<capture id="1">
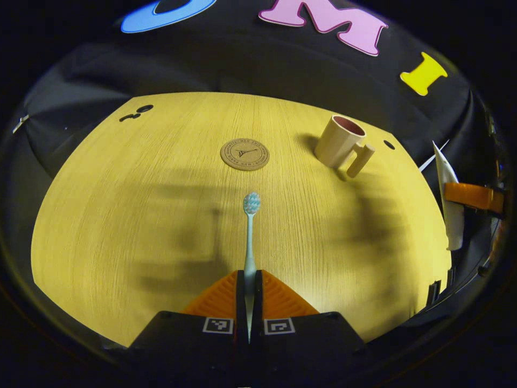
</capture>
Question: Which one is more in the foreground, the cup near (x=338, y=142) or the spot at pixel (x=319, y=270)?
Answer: The spot at pixel (x=319, y=270).

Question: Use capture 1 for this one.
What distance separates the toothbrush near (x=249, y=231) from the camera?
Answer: Approx. 0.150 m.

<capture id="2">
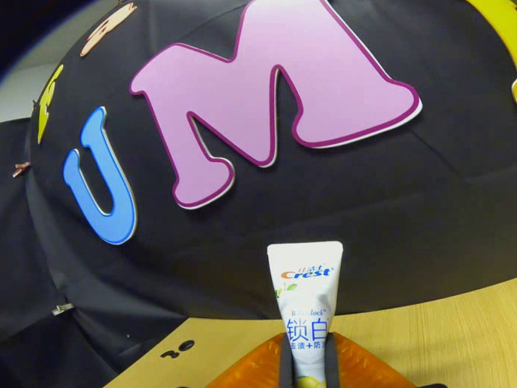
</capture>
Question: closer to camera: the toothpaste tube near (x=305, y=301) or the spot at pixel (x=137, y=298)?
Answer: The toothpaste tube near (x=305, y=301).

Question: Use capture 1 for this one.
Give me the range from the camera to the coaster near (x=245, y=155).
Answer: Approx. 0.302 m.

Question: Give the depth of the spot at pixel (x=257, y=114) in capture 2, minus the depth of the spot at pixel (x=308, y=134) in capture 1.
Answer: -0.123 m.

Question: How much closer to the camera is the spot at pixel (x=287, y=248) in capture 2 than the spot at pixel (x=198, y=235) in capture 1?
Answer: 0.049 m.

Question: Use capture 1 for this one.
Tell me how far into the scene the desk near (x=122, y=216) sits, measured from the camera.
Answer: Approx. 0.187 m.

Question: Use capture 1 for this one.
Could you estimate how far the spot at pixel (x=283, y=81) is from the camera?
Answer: Approx. 0.428 m.

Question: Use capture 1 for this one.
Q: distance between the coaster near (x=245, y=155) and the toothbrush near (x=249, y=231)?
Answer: Approx. 0.194 m.

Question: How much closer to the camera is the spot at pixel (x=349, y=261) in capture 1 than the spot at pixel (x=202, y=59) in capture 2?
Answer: 0.063 m.

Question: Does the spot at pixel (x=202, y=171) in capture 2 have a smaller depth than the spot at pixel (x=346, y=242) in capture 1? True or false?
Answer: False.

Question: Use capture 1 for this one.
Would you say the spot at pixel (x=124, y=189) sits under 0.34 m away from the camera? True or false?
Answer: True.

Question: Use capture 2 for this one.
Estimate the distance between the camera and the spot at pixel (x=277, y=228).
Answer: Approx. 0.330 m.

